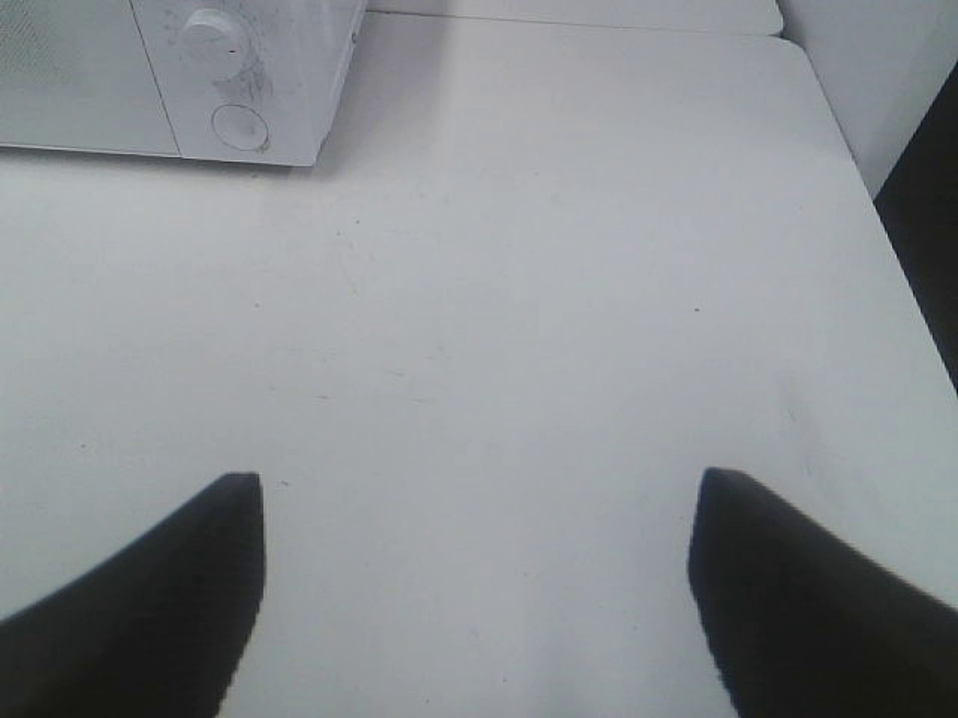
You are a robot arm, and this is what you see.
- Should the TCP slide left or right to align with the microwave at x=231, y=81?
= left
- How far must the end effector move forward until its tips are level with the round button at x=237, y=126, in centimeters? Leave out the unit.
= 41.2
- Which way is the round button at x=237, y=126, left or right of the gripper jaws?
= left
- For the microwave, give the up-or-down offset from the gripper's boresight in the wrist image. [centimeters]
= 5.0 up
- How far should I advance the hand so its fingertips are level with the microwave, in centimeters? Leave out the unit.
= 39.3
